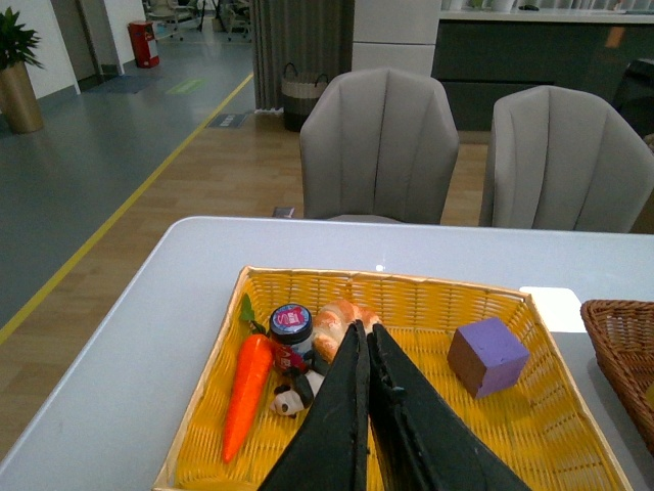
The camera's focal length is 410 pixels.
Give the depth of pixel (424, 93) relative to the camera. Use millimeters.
Somewhere near 988mm.
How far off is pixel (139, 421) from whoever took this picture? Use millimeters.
It's about 433mm away.
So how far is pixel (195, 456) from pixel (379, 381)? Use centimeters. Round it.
Roughly 35cm.
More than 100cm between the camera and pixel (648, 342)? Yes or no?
no
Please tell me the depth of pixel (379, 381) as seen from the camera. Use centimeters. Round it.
Depth: 8cm.
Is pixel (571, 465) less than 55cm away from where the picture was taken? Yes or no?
yes
